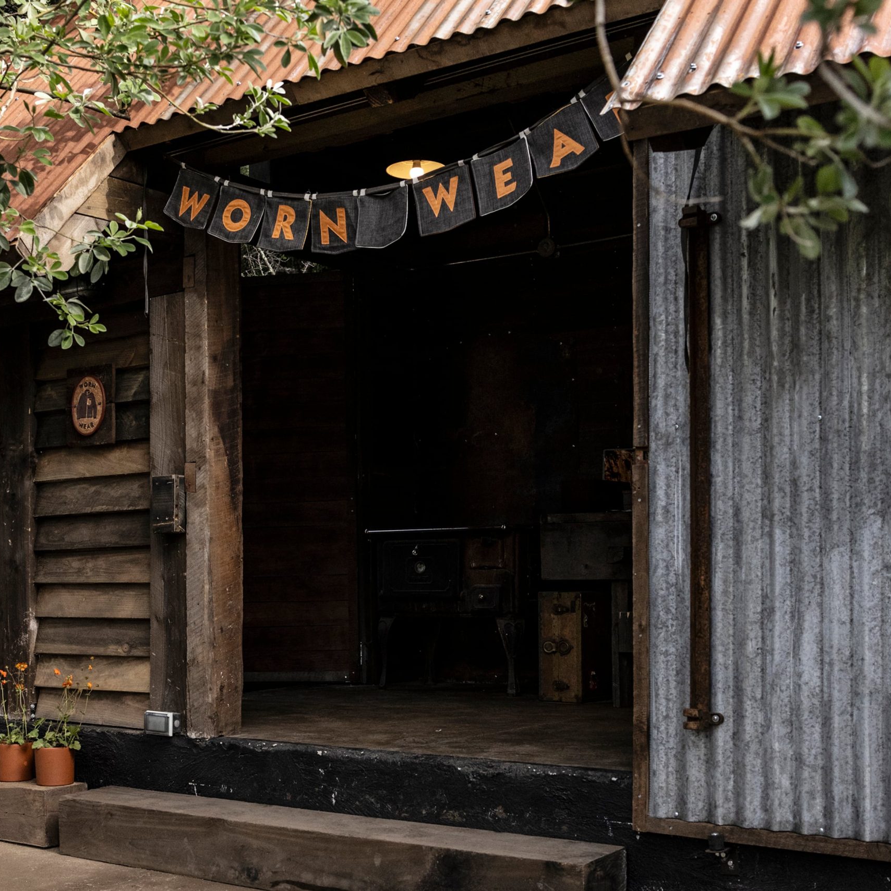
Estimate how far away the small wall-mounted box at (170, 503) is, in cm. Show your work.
Opposite edges: (168, 474), (167, 533)
Real span ≈ 27.5 cm
Apparent span = √((168 − 167)² + (533 − 474)²) = 59 px
Focal length ≈ 1220 px
Distance = focal length × real span ÷ apparent span = 1220 × 27.5 ÷ 59 = 568.6 cm
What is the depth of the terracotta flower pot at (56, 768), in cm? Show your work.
Opposite edges: (35, 766), (74, 766)
Real span ≈ 18.9 cm
Apparent span = 74 − 35 = 39 px
Distance = focal length × real span ÷ apparent span = 1220 × 18.9 ÷ 39 = 591.2 cm
